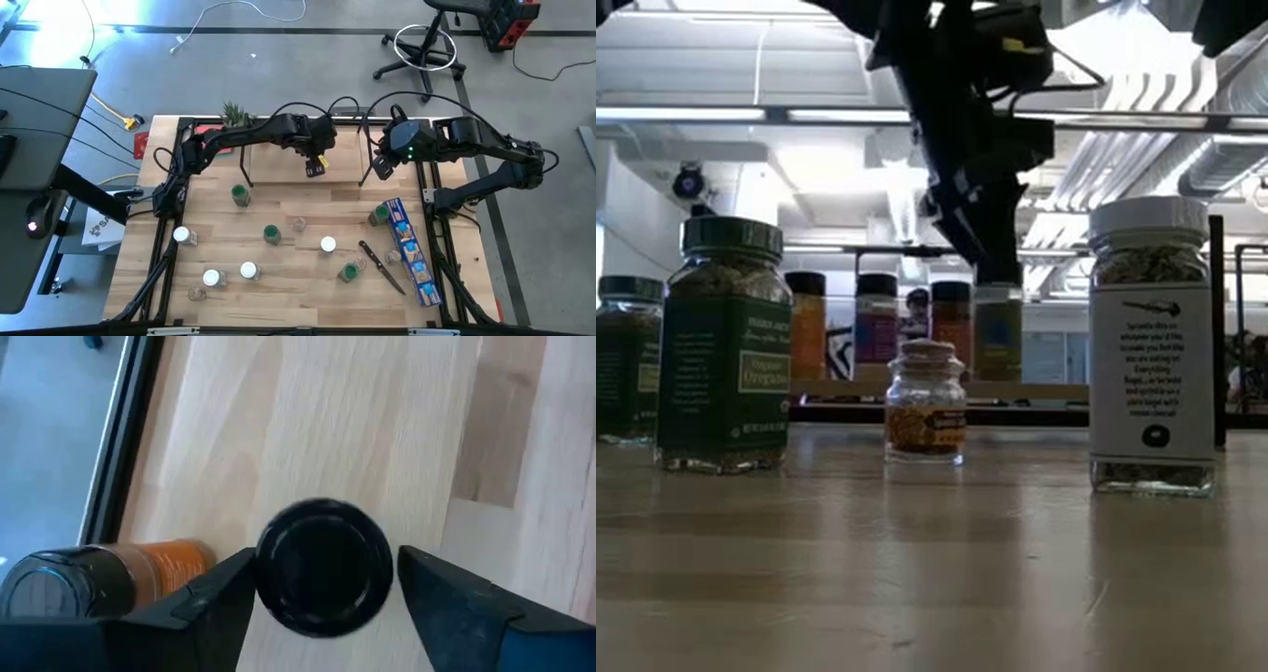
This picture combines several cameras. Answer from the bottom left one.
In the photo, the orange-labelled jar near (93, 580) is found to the left of the gripper.
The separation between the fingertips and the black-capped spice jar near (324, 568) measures 1.6 cm.
